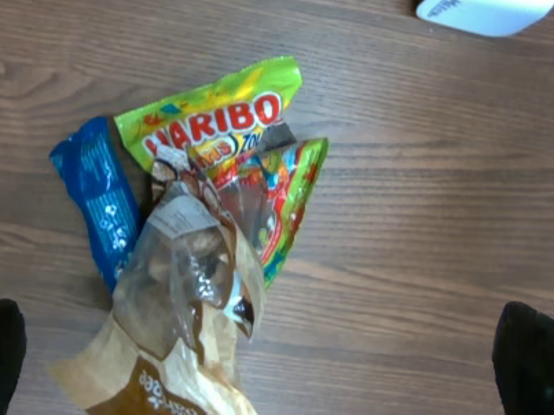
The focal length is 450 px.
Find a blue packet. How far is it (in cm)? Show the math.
Location: (81, 155)
Endpoints: (82, 213), (131, 191)
Size in pixels = √((131 - 82)² + (213 - 191)²) = 54 px
Actual size ≈ 3.7 cm
Distance = focal length × actual size / size in pixels = 450 × 3.7 / 54 = 30.8 cm
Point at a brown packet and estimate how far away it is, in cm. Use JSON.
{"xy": [156, 367], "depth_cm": 27.1}
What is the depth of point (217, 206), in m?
0.294
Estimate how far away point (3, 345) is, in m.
0.083
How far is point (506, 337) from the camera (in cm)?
8.6
